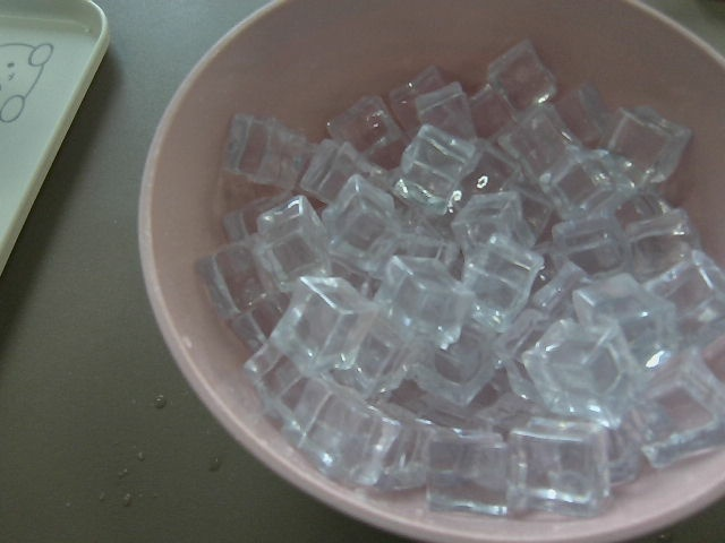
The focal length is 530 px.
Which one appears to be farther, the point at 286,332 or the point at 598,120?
the point at 598,120

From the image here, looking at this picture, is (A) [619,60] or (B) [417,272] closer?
(B) [417,272]

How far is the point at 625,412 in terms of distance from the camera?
0.480ft

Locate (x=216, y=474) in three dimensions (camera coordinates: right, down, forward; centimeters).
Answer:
(-5.9, 8.1, 21.2)

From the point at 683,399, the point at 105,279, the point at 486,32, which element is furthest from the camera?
the point at 105,279

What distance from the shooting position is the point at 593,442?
142mm

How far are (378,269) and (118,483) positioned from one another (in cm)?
13.6

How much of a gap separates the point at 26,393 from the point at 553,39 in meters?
0.264

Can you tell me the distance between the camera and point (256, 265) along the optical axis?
6.84 inches

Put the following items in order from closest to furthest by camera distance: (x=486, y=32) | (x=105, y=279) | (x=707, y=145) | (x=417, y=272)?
(x=417, y=272) < (x=707, y=145) < (x=486, y=32) < (x=105, y=279)

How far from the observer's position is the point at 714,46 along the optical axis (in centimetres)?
31.8

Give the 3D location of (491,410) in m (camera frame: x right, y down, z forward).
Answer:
(0.043, 0.046, 0.178)

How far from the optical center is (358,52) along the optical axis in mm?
215

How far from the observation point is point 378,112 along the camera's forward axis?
225 mm

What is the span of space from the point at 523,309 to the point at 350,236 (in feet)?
0.216

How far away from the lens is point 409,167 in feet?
0.649

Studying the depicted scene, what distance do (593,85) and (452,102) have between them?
57 millimetres

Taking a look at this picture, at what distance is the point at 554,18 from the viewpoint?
0.671 ft

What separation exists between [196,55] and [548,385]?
270 mm

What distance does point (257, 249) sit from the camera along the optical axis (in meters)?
0.173

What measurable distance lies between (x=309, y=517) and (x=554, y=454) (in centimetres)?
10.8

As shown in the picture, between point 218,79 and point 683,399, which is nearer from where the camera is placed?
point 683,399

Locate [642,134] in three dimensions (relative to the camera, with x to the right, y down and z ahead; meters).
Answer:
(0.105, -0.053, 0.197)
